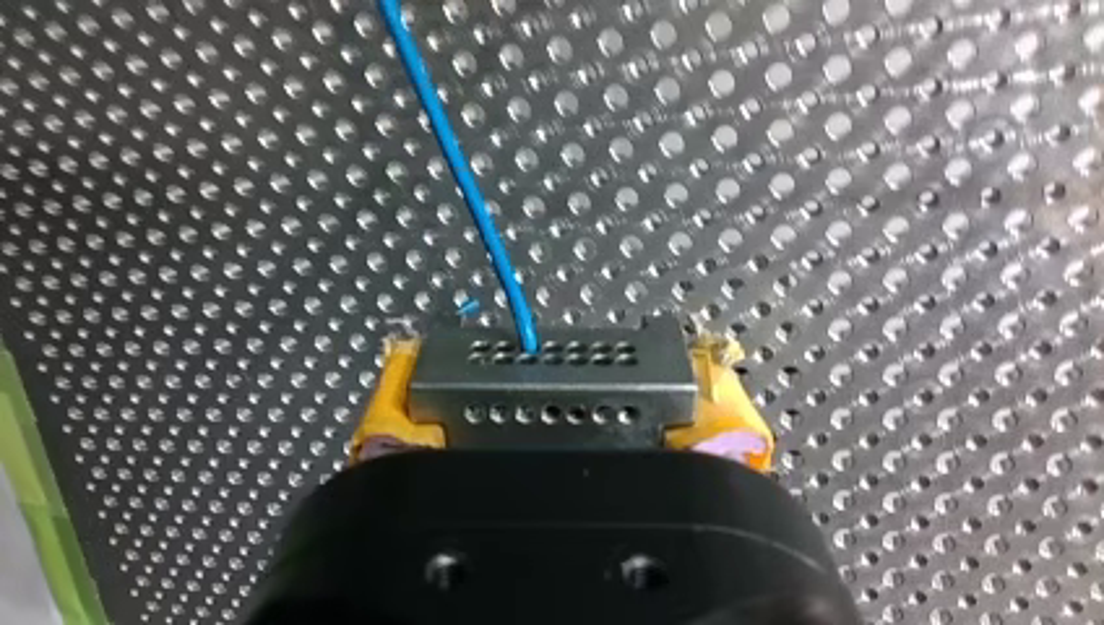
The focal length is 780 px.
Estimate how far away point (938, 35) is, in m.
0.270
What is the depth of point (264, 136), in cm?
35.7
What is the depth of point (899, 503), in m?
0.336
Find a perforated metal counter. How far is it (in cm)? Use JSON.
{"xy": [910, 196], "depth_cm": 29.1}
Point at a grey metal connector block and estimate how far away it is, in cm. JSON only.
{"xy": [548, 391], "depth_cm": 11.6}
